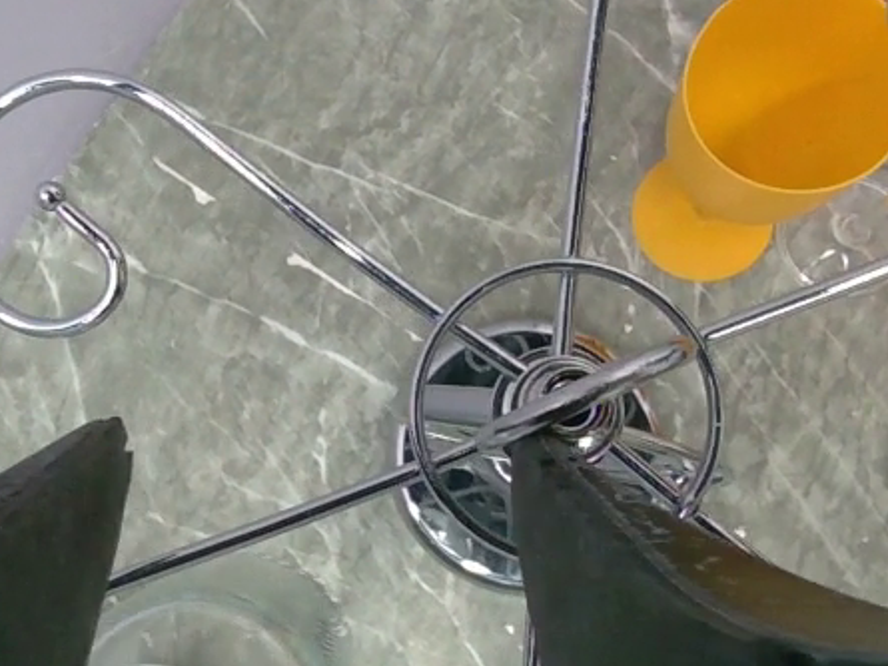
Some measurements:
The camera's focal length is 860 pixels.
To center the gripper on the yellow cup at (797, 94), go left or right? Tell me briefly.
Answer: right
what's the forward distance to the yellow cup at (797, 94) from the fingertips along the approach axis
Tell me briefly.
Answer: Approximately 24.4 cm.
